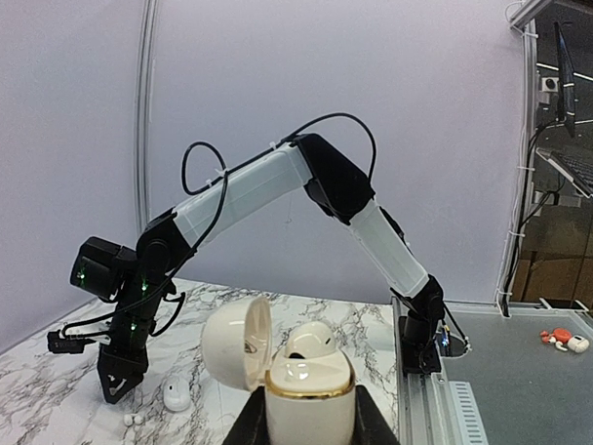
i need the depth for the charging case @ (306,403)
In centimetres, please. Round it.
Approximately 6 centimetres.

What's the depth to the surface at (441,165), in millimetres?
703 millimetres.

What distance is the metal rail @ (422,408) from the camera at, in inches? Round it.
Approximately 16 inches.

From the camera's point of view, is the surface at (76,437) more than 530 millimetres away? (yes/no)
No.

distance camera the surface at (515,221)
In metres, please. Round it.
0.67 metres, roughly.

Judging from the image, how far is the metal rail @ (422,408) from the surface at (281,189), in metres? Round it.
My estimate is 0.38 metres.

